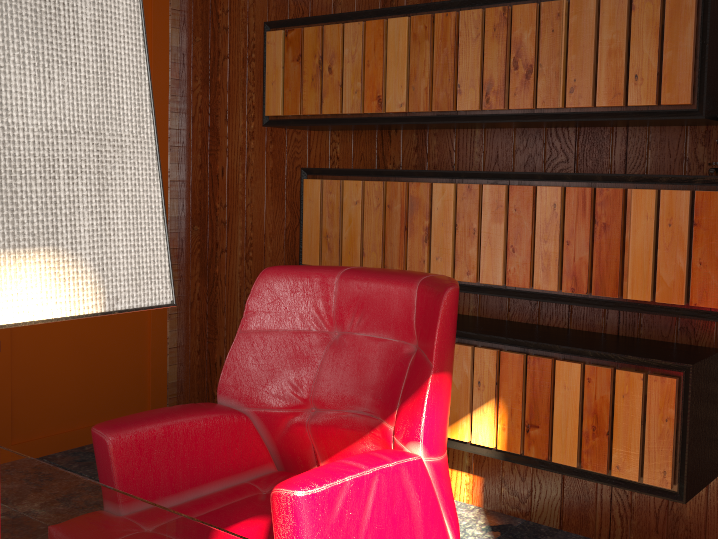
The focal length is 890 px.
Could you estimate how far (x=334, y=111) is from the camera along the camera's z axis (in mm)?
3098

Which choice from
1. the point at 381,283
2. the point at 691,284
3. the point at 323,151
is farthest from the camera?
the point at 323,151

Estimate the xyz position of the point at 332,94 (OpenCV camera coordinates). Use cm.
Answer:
(-9, -61, 310)

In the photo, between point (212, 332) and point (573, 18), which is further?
point (212, 332)

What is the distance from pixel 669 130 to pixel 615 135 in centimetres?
17

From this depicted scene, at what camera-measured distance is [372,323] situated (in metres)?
2.11

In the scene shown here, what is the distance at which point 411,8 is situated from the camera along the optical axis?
2891 millimetres

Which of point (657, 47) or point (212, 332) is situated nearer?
point (657, 47)

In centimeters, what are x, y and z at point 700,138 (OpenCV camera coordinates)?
(103, -39, 262)

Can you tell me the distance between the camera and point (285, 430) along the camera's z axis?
2.13 meters

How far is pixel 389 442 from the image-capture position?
1.99m

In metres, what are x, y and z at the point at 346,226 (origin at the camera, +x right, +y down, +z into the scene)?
(-0.04, -0.15, 3.10)

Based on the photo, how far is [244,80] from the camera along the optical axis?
12.5 ft

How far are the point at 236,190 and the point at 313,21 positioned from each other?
0.98 m

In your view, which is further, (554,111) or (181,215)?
(181,215)

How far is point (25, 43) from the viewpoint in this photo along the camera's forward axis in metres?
0.51

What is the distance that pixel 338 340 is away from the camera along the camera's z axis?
2165 mm

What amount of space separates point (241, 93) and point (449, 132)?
109cm

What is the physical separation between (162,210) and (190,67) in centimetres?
361

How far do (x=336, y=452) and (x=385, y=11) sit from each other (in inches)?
60.6

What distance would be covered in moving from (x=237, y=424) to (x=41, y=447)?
197 cm

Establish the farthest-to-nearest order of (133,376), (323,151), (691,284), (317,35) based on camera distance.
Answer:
(133,376), (323,151), (317,35), (691,284)

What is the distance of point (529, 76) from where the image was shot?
8.58 feet
